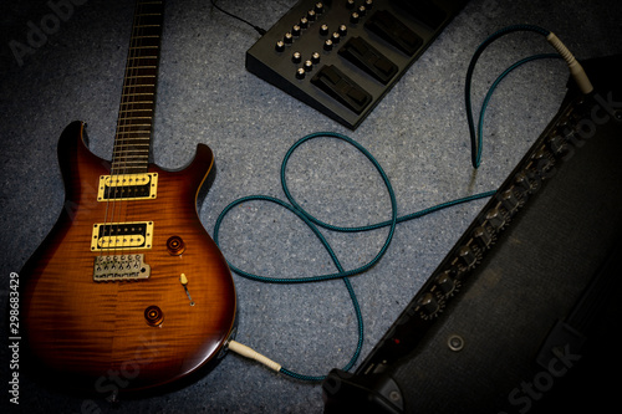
Is the cable plug at pixel (571, 64) more than 380 mm from where the picture was taken? Answer yes or no.

yes

Need the camera-distance difference: the spot at (232, 119) minus the spot at (123, 167).

159 mm

Tell me how far into the scene the humbucker pickup at pixel (122, 235) sits, measured from the camera.

922 mm

The spot at (243, 144) is how far from the camera?

1124 mm

What's the z-distance of the spot at (198, 312) from the camera?

883 mm

